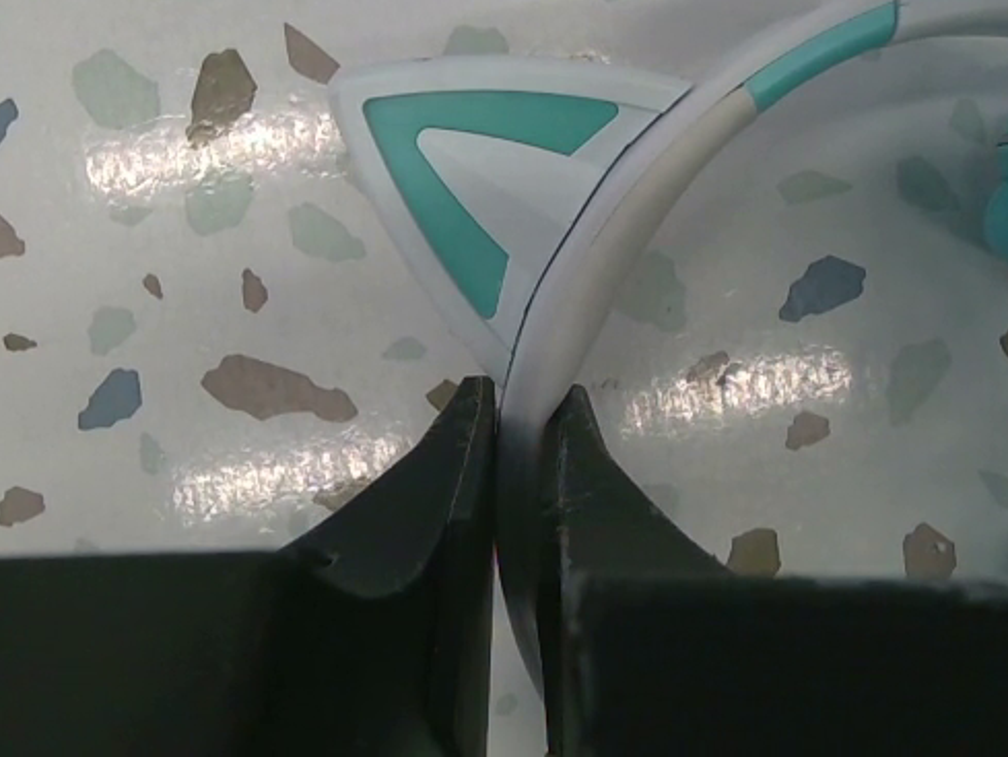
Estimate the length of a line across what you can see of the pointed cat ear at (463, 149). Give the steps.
True size ≈ 3.9 cm
Endpoints: (344, 74), (574, 220)
Size in the image = √((574 − 344)² + (220 − 74)²) = 272 px
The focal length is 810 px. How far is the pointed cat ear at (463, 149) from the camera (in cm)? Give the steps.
Depth = focal length × true size / size in the image = 810 × 3.9 / 272 = 11.6 cm
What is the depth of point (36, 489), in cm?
16.3
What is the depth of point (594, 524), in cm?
8.2
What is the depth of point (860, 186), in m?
0.167
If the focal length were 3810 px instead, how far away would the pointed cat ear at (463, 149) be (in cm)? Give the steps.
Depth = focal length × true size / size in the image = 3810 × 3.9 / 272 = 54.6 cm
